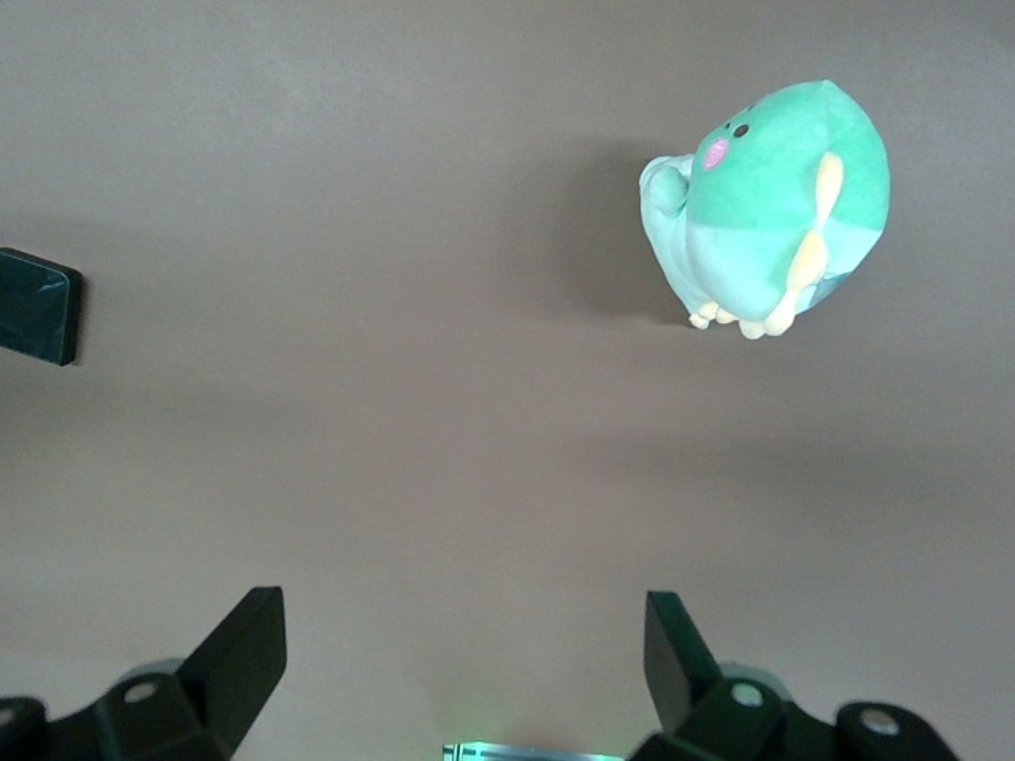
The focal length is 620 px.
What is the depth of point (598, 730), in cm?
63.0
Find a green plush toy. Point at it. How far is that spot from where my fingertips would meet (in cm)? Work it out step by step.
Where the fingertips would meet: pixel (471, 606), depth ≈ 16.4 cm
Green plush toy: pixel (758, 222), depth ≈ 31.5 cm
Forward = object depth − fingertip depth = 31.5 − 16.4 = 15.1 cm
Right of the fingertips ≈ 13.8 cm
Down from the fingertips ≈ -14.2 cm
Distance = √(forward² + right² + down²) = √(15.1² + 13.8² + (-14.2)²) = 24.9 cm
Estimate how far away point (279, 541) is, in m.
0.582
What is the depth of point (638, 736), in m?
0.631
